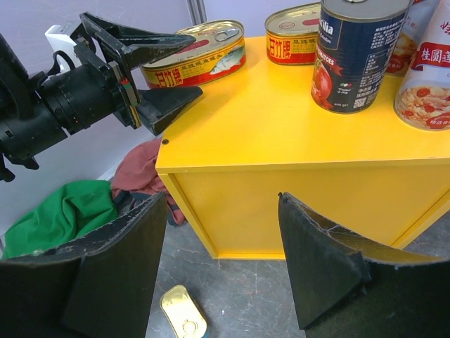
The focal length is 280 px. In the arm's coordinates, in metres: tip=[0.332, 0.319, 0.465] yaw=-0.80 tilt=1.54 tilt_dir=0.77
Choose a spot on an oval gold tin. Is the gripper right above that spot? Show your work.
Oval gold tin: pixel (193, 53)
Where the gripper would land: (258, 325)
Offset right in the image ≈ -0.045 m
Offset up in the image ≈ 0.253 m
Image right, in the arm's axes = (cos(yaw), sin(yaw)) = (cos(-0.80), sin(-0.80)) = (0.697, -0.717)
Image up, in the arm's axes = (-sin(yaw), cos(yaw)) = (0.717, 0.697)
Move = offset right · image right + offset up · image up = -0.045 · (0.697, -0.717) + 0.253 · (0.717, 0.697) = (0.150, 0.209) m
Goal = tip + move = (0.332, 0.319) + (0.150, 0.209) = (0.482, 0.528) m
Distance to move = √(0.150² + 0.209²) = 0.257 m
Lined up (within 0.02 m)? 0.257 ≥ 0.02, so no
